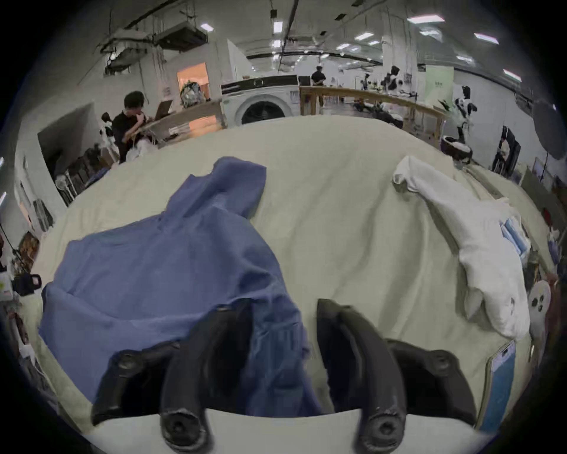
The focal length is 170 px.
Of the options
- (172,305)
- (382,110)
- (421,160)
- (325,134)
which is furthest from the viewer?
(382,110)

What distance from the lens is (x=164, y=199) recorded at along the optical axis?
27.9cm

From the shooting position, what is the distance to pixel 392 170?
278 millimetres

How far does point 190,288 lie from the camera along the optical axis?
18.1 cm

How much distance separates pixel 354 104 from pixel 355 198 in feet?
21.38

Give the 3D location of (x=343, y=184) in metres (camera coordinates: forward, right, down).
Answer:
(0.252, 0.096, -0.068)

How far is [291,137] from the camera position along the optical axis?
44.7 centimetres

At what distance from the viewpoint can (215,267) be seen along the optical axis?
19.2 cm

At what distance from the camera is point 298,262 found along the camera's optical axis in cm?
16.5

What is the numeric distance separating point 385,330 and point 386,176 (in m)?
0.26

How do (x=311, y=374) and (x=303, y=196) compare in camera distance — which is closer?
(x=311, y=374)

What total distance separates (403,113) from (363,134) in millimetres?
4326

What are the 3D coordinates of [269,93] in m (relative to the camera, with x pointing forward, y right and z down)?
(0.990, -0.102, -0.995)

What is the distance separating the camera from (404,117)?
276.2 centimetres

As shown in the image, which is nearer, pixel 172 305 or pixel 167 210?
pixel 172 305

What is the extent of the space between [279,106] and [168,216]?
4.161 ft

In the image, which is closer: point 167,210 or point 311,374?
point 311,374

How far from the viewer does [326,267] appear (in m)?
0.16

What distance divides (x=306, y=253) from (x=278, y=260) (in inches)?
1.14

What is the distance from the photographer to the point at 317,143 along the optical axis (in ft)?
1.30

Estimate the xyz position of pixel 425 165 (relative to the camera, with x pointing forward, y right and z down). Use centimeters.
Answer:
(22.2, 26.1, -11.4)

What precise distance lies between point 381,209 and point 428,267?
0.329 feet

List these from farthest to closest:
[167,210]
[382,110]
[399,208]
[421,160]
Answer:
[382,110] > [421,160] > [167,210] > [399,208]
